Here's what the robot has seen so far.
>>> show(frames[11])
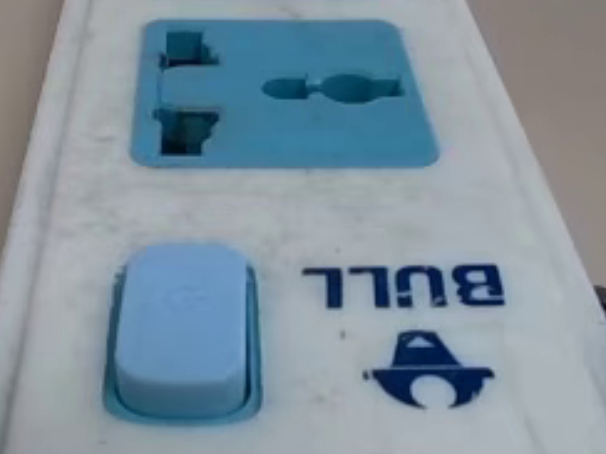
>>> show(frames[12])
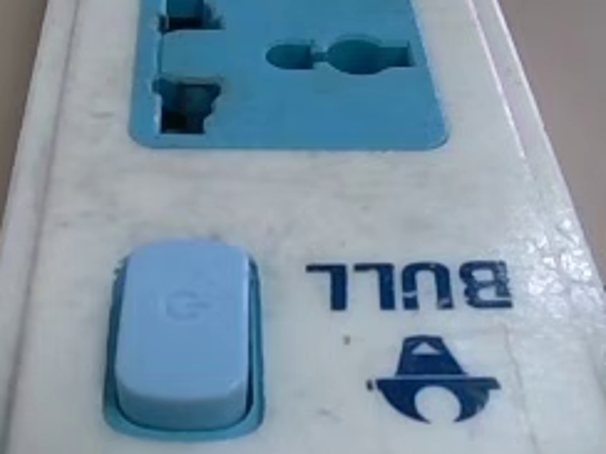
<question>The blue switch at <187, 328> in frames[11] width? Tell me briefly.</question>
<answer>1.1 cm, roughly.</answer>
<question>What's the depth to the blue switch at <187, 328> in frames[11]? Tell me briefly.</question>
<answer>That's 7.9 cm.</answer>
